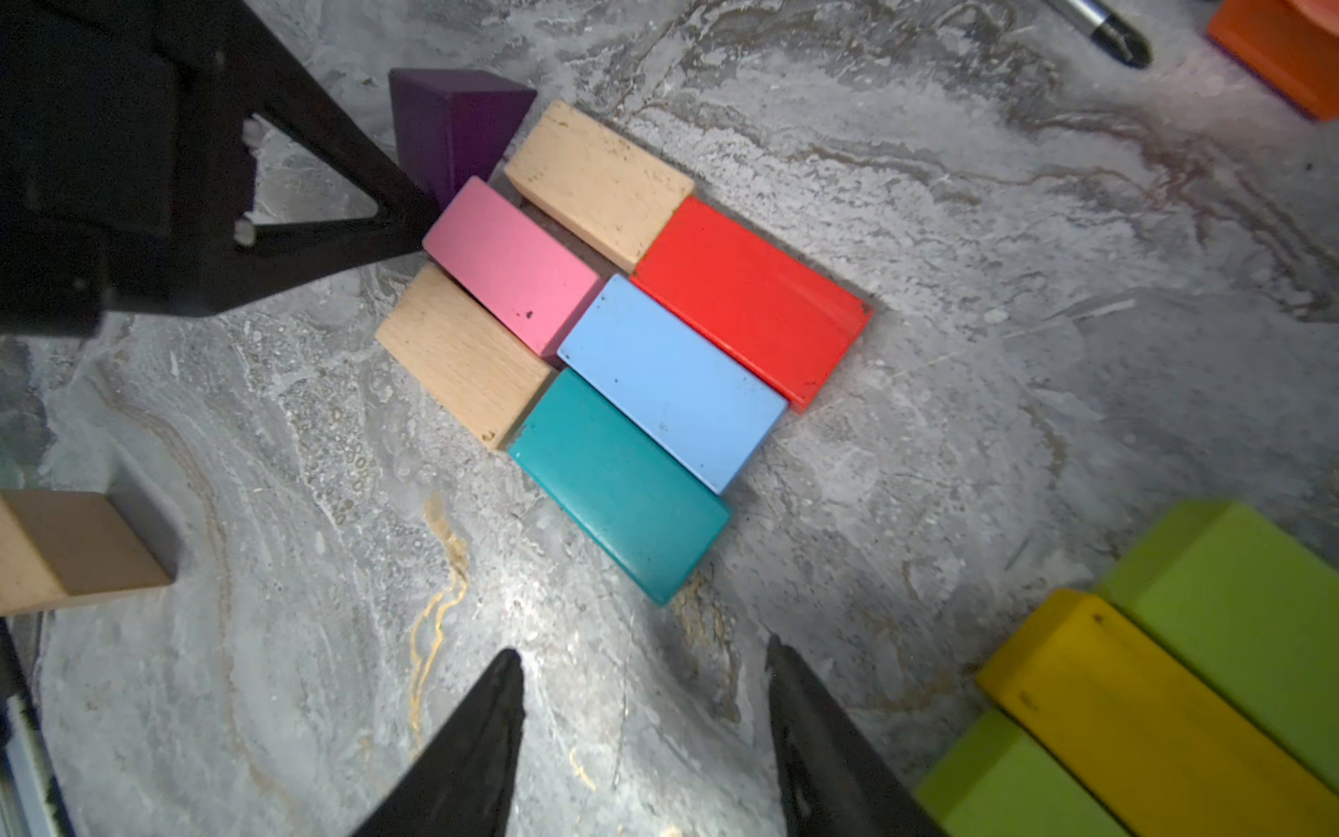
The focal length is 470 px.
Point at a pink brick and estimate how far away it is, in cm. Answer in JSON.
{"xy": [523, 274], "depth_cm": 14.2}
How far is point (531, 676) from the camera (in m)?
0.133
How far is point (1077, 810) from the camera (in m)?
0.091
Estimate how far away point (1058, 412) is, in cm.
11.7
